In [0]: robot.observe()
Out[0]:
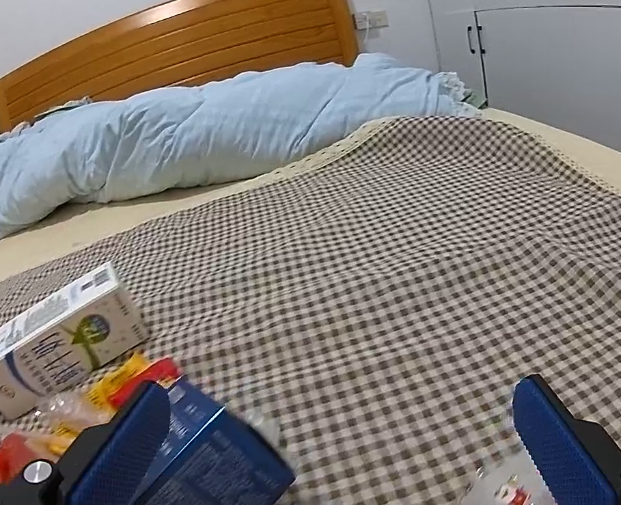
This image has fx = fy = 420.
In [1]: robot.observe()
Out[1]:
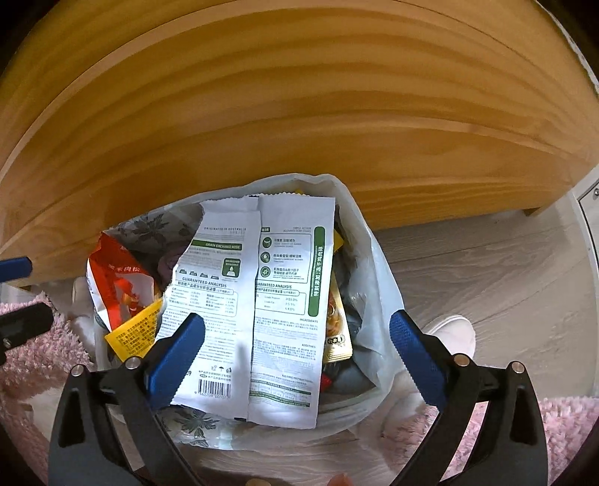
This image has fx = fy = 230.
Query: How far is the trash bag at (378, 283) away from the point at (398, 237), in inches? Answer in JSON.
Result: {"answer_in": 10.4}
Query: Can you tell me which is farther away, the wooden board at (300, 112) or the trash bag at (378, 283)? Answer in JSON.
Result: {"answer": "trash bag"}
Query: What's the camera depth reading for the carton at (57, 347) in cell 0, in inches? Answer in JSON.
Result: {"answer_in": 14.1}
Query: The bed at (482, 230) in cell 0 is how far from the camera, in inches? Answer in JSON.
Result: {"answer_in": 17.7}
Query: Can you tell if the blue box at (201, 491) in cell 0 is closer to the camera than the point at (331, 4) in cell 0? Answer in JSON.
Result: {"answer": true}
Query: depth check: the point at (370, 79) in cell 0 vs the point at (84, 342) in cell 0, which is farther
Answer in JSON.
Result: {"answer": "point at (370, 79) in cell 0"}
